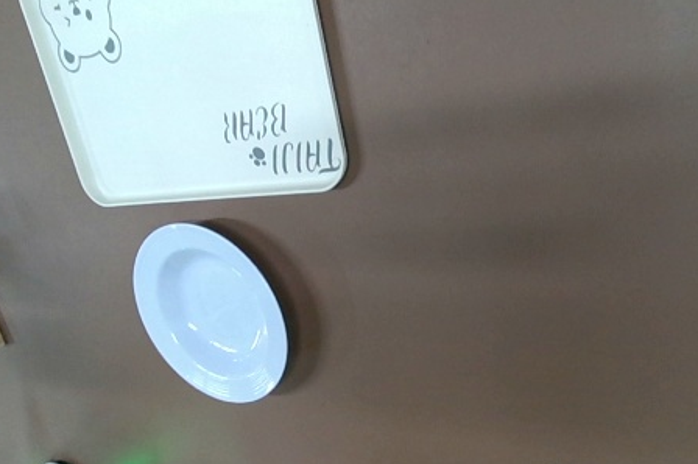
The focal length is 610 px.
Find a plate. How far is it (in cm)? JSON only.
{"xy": [211, 313], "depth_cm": 70.2}
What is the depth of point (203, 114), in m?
0.609
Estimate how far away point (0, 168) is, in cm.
80.6
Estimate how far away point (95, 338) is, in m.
0.847
